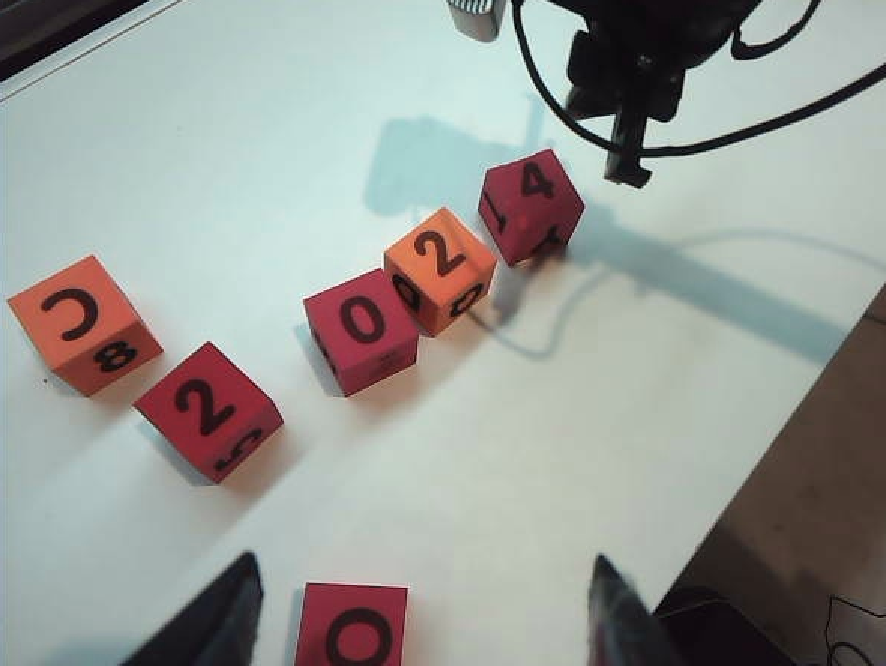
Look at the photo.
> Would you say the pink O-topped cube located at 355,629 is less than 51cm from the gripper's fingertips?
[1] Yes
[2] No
[1]
